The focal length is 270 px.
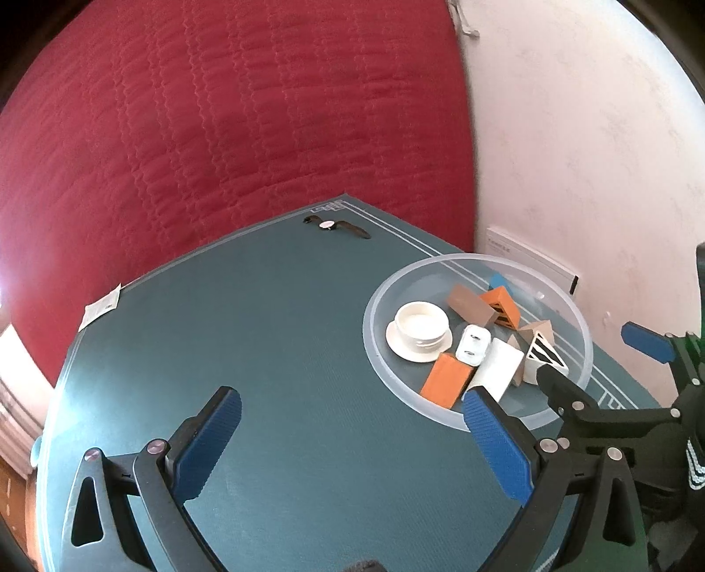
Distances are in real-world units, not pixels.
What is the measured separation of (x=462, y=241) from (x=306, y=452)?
94.7 cm

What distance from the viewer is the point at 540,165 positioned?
1.871 feet

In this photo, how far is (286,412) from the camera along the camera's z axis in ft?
0.716

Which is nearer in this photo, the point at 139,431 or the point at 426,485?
the point at 426,485

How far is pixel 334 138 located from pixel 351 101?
4.44 inches

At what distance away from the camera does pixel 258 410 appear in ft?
0.727

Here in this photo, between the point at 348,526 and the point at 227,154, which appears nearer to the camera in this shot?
the point at 348,526

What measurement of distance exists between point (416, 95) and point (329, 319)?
70.6 cm

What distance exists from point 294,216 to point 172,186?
31.2 cm

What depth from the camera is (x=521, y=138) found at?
58.1cm

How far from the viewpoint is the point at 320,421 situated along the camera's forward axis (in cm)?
20.8

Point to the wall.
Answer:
(595, 132)

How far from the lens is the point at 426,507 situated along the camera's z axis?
0.142 m

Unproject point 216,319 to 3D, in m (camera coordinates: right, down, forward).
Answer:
(-0.188, 0.014, 0.337)

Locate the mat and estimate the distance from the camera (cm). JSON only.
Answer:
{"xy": [286, 351], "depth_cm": 27.3}

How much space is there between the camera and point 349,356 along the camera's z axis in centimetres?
25.8

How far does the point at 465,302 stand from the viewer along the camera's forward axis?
0.263m

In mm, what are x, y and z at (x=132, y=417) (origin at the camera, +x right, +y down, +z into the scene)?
(-257, 126, 218)

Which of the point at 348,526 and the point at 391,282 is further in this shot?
the point at 391,282
